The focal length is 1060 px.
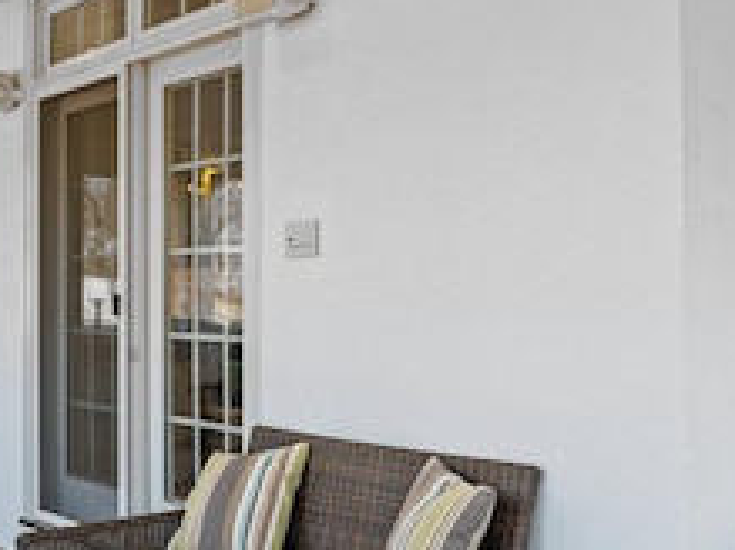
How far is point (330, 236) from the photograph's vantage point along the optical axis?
3.35m

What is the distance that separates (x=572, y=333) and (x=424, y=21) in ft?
3.34

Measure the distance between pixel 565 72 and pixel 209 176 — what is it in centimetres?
186

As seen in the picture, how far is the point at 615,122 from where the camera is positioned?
2.49 meters

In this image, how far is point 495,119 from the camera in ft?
9.18

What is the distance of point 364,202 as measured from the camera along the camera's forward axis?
3220mm

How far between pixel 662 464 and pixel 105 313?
9.91ft

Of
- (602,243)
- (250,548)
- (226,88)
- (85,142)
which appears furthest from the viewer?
(85,142)

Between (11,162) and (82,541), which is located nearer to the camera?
(82,541)

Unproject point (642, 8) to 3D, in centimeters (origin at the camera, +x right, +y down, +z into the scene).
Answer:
(65, -63, 243)

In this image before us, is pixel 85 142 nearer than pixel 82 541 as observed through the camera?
No

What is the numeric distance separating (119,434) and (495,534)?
7.75ft

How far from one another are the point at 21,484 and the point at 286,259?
229 centimetres

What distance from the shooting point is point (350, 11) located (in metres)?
3.27

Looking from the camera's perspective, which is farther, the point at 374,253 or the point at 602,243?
the point at 374,253

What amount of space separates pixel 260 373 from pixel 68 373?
171 centimetres

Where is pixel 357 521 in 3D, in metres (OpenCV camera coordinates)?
(-0.02, 0.68, 2.96)

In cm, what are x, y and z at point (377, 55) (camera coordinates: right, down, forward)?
(4, -65, 318)

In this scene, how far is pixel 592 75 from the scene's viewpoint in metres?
2.55

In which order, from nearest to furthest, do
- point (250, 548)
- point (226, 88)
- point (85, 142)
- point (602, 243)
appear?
1. point (602, 243)
2. point (250, 548)
3. point (226, 88)
4. point (85, 142)

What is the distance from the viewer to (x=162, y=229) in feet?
14.5

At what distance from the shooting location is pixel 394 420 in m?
3.10

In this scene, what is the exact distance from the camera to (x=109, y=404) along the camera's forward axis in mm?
4760
